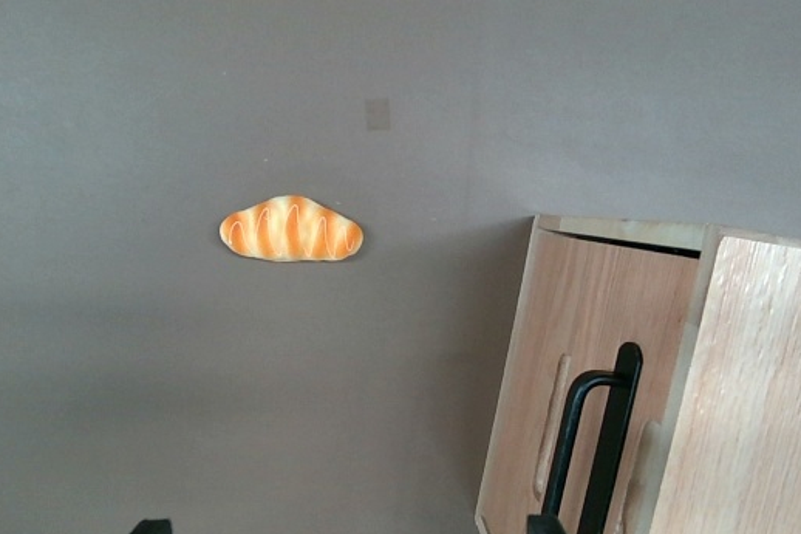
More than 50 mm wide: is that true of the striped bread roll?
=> Yes
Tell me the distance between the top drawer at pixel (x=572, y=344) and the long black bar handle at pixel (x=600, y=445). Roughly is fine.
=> 100 mm
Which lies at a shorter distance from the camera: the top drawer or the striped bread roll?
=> The top drawer
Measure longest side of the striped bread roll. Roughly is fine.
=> 137 mm
